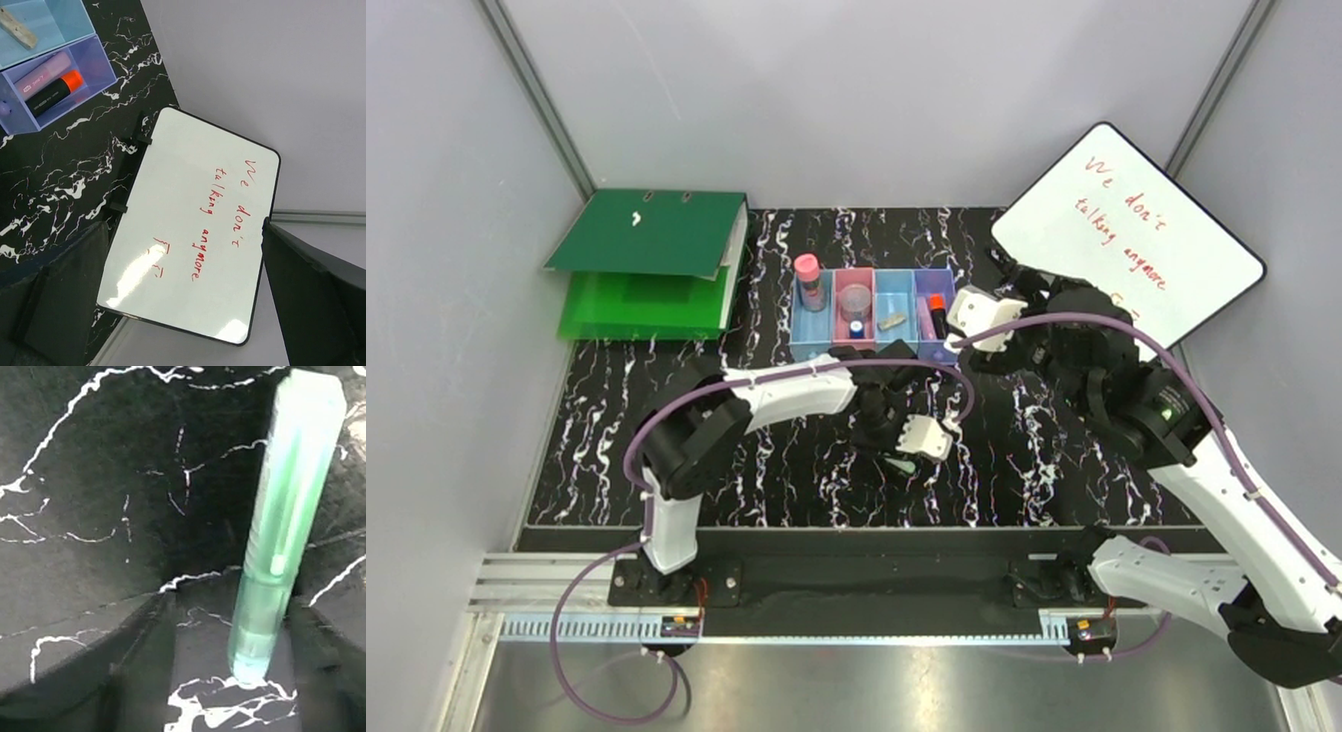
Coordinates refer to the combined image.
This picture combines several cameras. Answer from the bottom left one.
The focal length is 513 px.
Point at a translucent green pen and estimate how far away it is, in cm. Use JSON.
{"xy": [281, 524], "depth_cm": 11.6}
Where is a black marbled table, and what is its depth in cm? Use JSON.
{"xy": [16, 484], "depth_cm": 13.7}
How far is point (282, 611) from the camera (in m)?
0.13
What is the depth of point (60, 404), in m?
0.13
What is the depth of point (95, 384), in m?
0.12
